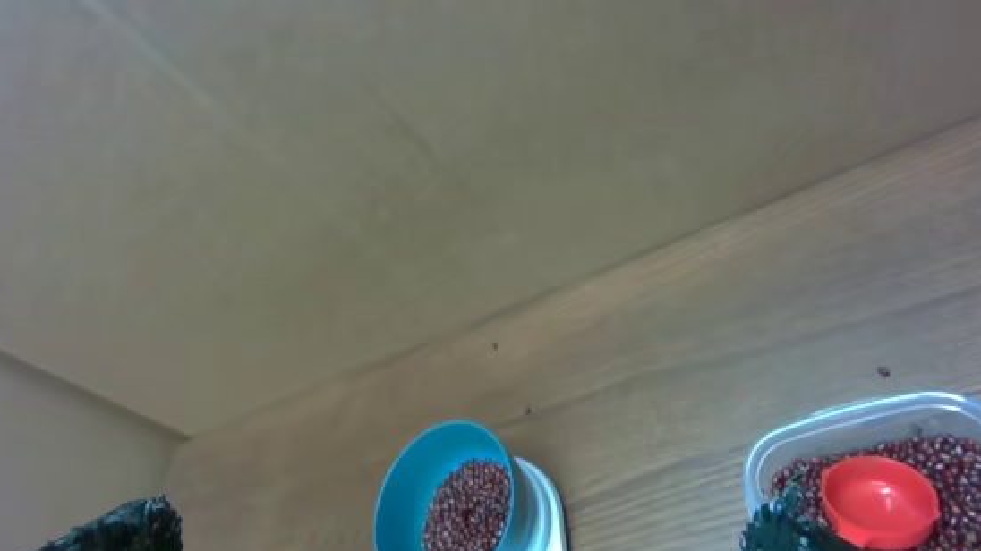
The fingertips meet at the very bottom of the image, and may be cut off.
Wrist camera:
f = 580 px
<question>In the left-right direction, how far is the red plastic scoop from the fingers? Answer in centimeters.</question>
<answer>right 28.7 cm</answer>
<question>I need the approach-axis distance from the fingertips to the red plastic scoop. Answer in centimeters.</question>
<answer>24.6 cm</answer>
